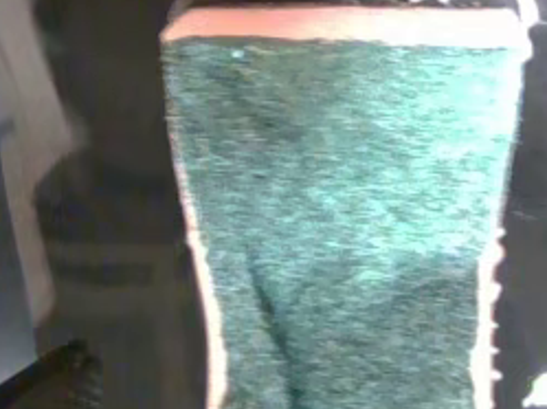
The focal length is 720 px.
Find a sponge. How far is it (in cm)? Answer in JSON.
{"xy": [345, 104], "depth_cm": 10.5}
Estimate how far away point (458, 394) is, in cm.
12.1
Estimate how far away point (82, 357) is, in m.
0.09
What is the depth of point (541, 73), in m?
0.13
